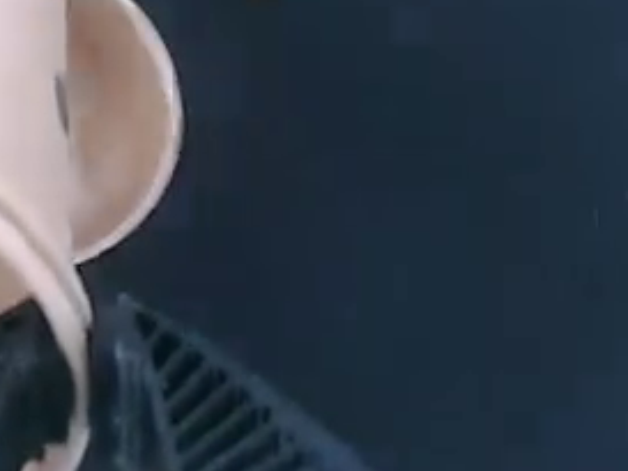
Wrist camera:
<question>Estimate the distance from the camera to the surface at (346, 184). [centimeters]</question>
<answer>Roughly 35.3 centimetres from the viewpoint.</answer>
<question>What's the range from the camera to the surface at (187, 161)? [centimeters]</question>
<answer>Somewhere near 33.4 centimetres.</answer>
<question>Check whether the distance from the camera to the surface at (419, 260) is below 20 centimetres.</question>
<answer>No</answer>
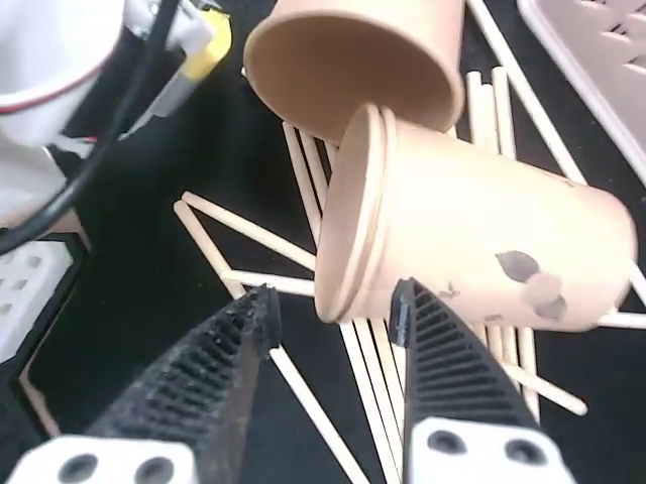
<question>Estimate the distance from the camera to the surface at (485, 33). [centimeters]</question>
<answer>Roughly 19.9 centimetres from the viewpoint.</answer>
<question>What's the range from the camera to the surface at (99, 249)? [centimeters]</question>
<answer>Somewhere near 19.4 centimetres.</answer>
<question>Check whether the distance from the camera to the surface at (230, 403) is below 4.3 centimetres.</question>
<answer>No</answer>
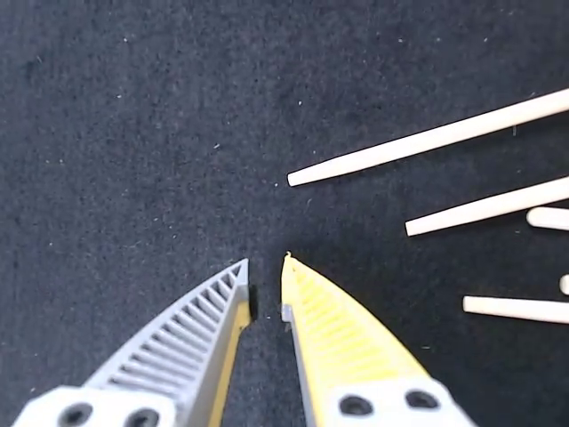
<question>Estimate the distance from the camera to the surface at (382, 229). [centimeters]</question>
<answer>Roughly 12.7 centimetres from the viewpoint.</answer>
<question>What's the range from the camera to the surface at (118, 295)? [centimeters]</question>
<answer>Somewhere near 14.4 centimetres.</answer>
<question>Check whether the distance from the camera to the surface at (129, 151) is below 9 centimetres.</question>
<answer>No</answer>
